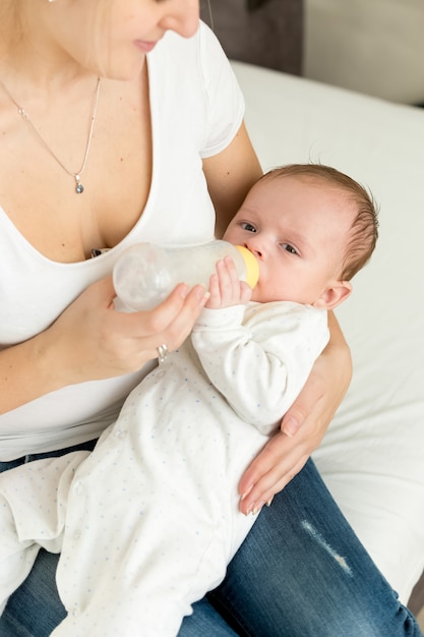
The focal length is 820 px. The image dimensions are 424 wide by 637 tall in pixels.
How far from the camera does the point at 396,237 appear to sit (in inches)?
65.9

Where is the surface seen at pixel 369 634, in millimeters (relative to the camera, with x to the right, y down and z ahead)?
(208, 417, 1083)

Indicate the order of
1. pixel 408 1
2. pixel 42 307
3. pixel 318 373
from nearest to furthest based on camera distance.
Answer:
1. pixel 42 307
2. pixel 318 373
3. pixel 408 1

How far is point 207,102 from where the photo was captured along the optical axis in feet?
3.78

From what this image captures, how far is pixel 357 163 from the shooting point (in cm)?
180

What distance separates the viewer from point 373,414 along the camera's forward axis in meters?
1.42

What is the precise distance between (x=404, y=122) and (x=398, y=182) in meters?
0.20

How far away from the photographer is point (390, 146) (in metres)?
1.83

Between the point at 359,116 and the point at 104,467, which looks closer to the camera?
the point at 104,467

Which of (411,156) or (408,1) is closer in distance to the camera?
(411,156)

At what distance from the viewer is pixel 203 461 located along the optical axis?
1.03m

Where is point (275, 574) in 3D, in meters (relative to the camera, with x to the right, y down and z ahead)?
(0.09, 0.35, 1.12)

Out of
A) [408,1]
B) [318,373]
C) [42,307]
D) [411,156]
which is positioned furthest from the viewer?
[408,1]

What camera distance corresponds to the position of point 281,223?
1.15m

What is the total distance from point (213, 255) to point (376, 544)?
1.79 ft

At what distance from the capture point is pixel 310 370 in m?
1.15

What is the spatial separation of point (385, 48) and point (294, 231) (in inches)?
58.9

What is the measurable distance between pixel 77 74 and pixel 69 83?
0.02 m

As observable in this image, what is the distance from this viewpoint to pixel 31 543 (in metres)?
1.10

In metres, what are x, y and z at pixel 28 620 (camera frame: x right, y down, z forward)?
(-0.24, 0.40, 1.08)

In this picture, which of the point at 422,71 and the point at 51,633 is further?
the point at 422,71

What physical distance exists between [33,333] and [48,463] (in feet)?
0.69

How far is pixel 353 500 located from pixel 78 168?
67cm
